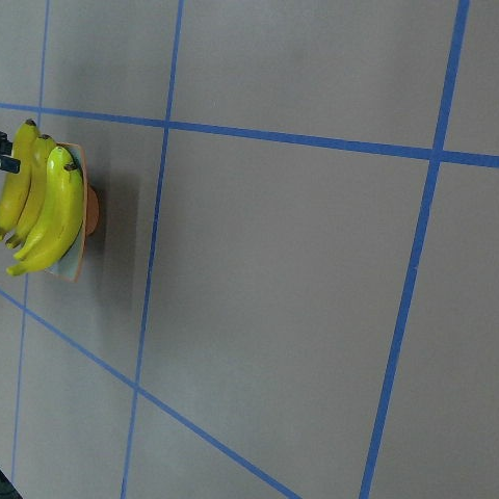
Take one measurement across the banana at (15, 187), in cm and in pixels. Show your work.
Real size ≈ 20.0 cm
Edge pixels: (3, 239), (32, 121)
Size in pixels = √((32 − 3)² + (239 − 121)²) = 122 px
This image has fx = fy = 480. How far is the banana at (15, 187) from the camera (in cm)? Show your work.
Distance from the camera = focal length × real size / size in pixels = 480 × 20.0 / 122 = 78.7 cm
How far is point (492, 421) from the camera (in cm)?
41.0
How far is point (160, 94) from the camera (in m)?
0.684
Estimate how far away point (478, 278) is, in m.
0.414
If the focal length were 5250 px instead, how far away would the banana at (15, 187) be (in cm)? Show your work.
Distance from the camera = focal length × real size / size in pixels = 5250 × 20.0 / 122 = 860.7 cm
